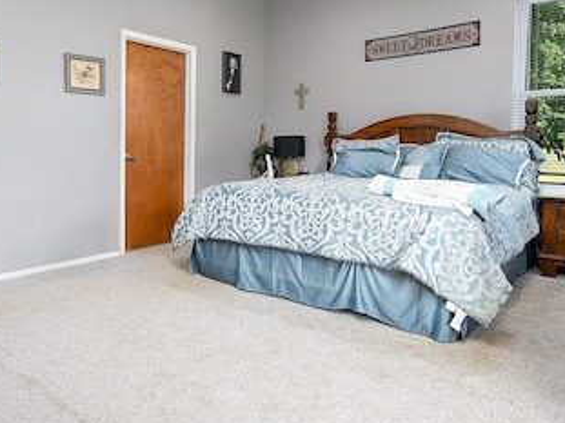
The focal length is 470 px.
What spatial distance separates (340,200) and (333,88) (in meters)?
2.71

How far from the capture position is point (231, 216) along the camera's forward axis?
3.27m

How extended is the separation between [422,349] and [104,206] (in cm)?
291

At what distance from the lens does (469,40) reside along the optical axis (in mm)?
4333

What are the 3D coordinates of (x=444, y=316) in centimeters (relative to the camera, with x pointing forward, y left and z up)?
(253, -81, -52)

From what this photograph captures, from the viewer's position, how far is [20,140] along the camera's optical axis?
3.43m

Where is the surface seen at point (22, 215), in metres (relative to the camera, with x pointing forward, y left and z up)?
(3.51, 2.03, -0.02)

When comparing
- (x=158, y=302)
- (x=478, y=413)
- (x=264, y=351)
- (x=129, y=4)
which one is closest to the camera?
(x=478, y=413)

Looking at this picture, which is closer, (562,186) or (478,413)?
(478,413)

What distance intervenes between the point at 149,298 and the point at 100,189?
1450mm

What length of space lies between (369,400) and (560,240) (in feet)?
8.11

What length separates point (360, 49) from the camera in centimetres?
498

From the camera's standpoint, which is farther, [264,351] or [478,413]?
[264,351]

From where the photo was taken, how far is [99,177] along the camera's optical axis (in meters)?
4.03

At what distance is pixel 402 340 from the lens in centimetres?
255

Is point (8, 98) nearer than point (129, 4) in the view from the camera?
Yes

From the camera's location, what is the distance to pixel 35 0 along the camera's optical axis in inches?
133

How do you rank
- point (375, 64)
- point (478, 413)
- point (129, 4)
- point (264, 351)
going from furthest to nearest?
point (375, 64)
point (129, 4)
point (264, 351)
point (478, 413)

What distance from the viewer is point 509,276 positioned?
3.38 metres

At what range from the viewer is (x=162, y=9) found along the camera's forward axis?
436 cm

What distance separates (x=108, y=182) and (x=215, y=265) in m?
1.41

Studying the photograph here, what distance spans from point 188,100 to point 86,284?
7.43 ft

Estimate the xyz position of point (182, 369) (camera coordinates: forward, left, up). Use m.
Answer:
(2.15, 0.46, -0.69)
